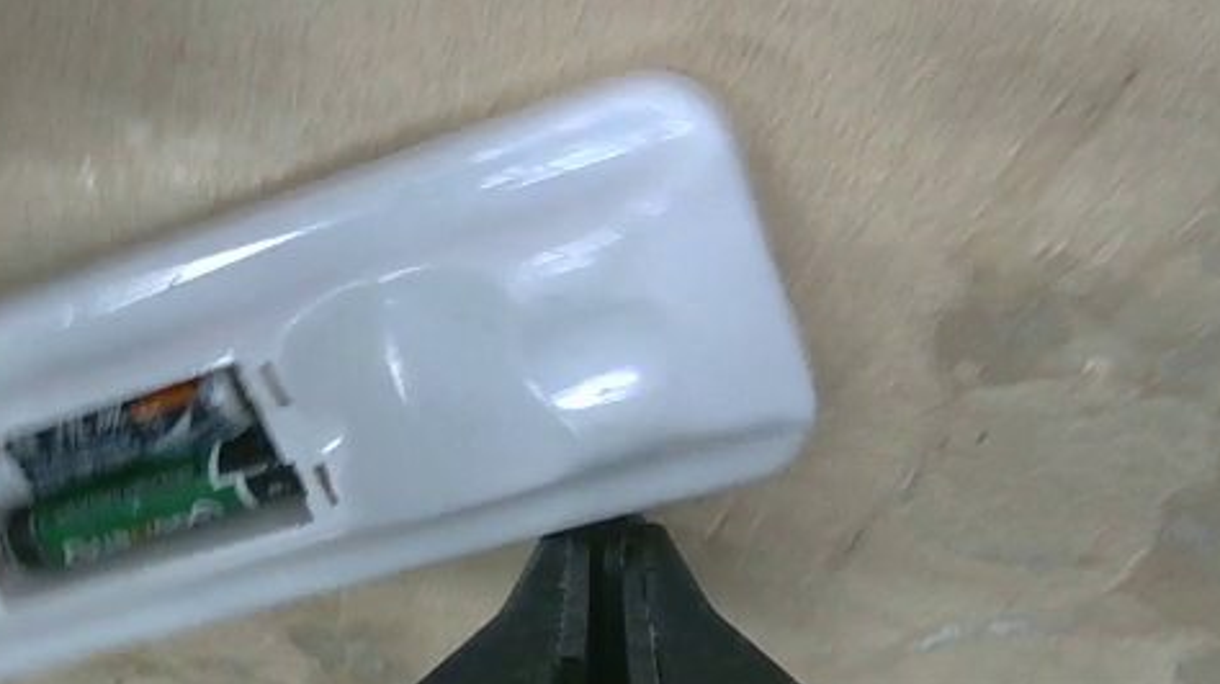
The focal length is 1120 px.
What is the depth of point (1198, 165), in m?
0.127
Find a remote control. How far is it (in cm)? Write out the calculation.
Pixel: (366, 353)
Endpoints: (218, 221), (335, 588)
Apparent size = sqrt((335 - 218)^2 + (588 - 221)^2) = 385 px
Physical size ≈ 4.8 cm
Depth = focal length * physical size / apparent size = 1120 * 4.8 / 385 = 14.0 cm
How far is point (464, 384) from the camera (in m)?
0.132
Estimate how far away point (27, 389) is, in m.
0.134
